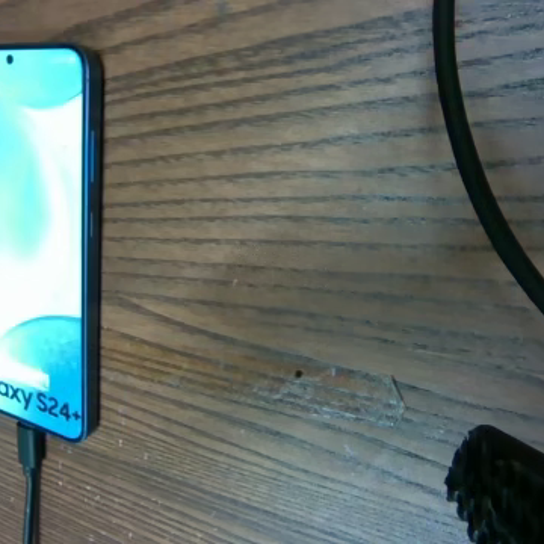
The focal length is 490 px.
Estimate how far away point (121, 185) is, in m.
0.182
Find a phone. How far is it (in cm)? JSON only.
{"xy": [23, 88], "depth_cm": 18.3}
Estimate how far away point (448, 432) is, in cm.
15.0
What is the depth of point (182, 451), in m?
0.194
